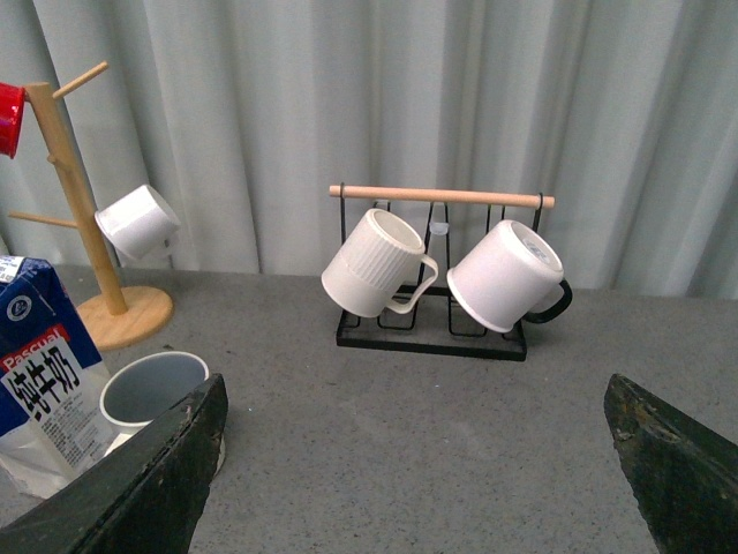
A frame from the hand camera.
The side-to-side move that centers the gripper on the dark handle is 0.185m right.
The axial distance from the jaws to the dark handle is 0.346m.
